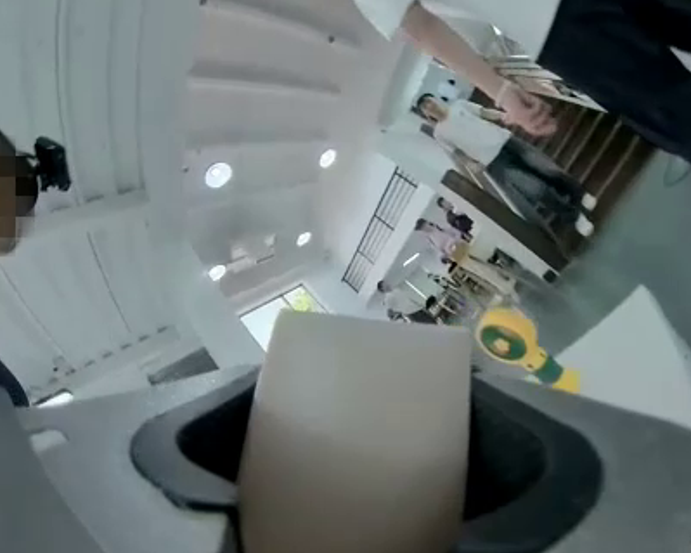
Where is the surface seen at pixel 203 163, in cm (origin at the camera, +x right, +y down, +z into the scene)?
(-326.6, -245.5, 521.4)

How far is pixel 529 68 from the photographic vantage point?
1938 mm

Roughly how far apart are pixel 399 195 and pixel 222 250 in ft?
17.070

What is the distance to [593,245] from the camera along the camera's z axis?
1467 mm

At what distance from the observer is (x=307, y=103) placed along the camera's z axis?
618.0 cm

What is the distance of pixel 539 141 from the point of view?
236.9cm

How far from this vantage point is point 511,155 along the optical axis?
167.7 centimetres

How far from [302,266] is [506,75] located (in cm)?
849.8

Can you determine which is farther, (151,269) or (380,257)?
(380,257)

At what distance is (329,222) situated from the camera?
910.5cm

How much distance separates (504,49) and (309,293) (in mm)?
8658

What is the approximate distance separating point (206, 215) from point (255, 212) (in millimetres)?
1466

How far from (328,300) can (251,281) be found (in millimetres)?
2644

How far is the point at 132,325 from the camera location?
2.484 m

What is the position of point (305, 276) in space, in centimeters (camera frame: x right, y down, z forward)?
(-146.2, 1.4, 961.8)

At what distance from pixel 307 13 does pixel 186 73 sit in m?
5.535

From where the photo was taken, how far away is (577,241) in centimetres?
170.5

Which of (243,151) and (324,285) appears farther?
(324,285)

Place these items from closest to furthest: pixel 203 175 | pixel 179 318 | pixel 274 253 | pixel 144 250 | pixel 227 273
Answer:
pixel 144 250
pixel 179 318
pixel 203 175
pixel 227 273
pixel 274 253

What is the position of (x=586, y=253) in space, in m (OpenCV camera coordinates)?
(1.799, -0.109, 1.520)

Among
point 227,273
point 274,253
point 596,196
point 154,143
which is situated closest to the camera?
point 154,143

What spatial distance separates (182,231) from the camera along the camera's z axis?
1.879 metres

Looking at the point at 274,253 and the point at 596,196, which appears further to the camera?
the point at 274,253
